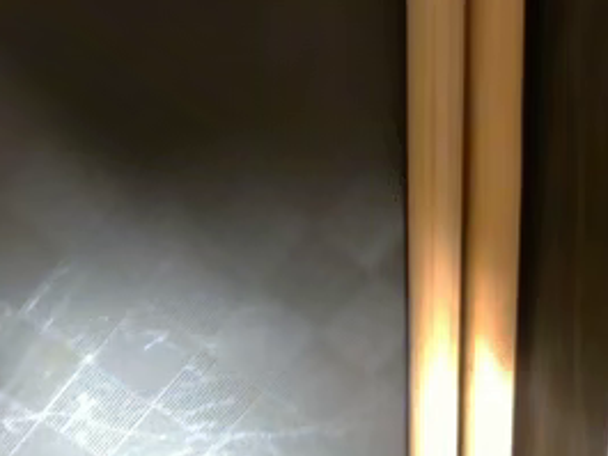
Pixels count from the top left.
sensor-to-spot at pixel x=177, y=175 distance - 107 mm.
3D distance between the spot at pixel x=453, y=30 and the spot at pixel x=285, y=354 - 53 mm.
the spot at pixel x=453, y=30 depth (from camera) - 105 mm.
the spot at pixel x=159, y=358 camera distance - 114 mm.
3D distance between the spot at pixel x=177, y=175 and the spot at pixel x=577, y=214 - 58 mm.
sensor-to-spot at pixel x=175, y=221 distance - 108 mm.
